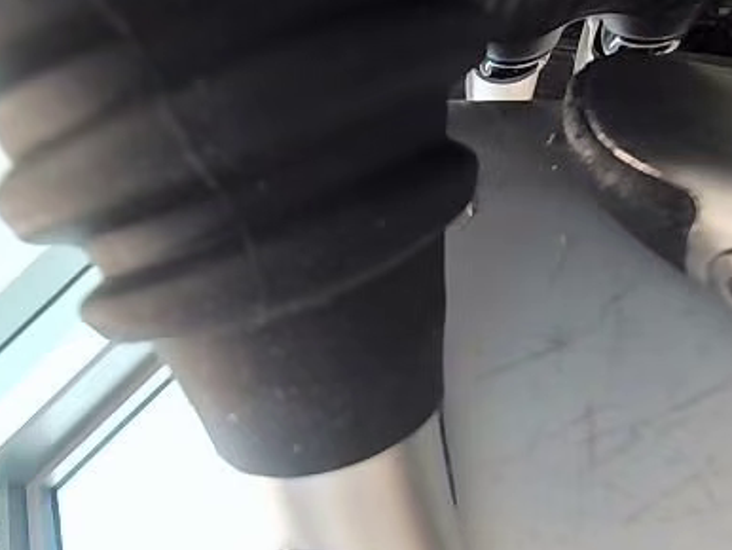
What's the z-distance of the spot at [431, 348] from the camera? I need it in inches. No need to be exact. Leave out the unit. 3
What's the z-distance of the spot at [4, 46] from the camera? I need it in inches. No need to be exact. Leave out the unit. 2
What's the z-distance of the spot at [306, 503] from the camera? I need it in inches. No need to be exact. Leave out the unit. 3
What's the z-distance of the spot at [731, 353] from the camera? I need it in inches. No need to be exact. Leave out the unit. 3
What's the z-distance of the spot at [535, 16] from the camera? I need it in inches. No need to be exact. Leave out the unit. 3
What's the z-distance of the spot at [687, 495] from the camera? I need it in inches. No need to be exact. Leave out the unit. 3
